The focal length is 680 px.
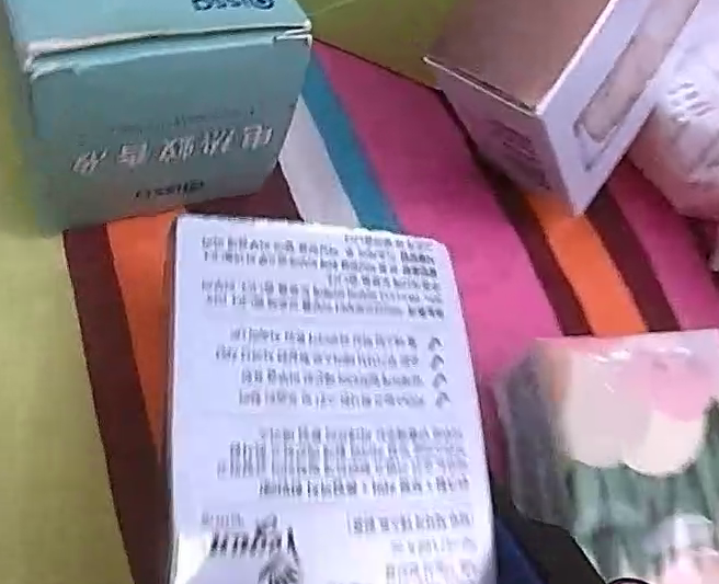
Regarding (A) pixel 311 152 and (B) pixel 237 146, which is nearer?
(B) pixel 237 146

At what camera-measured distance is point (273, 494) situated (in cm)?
8.6

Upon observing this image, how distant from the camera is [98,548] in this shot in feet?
0.324

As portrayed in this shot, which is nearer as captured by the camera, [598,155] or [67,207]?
[67,207]

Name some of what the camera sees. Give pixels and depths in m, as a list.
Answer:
- forest-print tissue pack (648, 444): 0.113 m
- silver-pink box (582, 16): 0.118 m
- teal bear box (133, 38): 0.092 m
- white printed box (330, 488): 0.089 m

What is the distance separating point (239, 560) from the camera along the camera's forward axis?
80 millimetres

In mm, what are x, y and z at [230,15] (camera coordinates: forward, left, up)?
(99, 19, 44)

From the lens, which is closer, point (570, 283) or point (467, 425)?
point (467, 425)

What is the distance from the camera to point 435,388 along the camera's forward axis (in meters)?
0.102

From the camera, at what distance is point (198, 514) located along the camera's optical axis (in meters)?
0.081

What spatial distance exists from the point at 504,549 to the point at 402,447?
0.022 meters

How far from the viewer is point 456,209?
0.156 meters

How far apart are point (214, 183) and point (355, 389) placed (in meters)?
0.056

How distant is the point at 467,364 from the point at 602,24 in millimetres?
69

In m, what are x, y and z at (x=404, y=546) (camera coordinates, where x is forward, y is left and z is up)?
(0.089, -0.008, -0.035)

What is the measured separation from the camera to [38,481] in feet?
0.330

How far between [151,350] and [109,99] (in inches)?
1.83

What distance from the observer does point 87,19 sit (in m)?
0.090
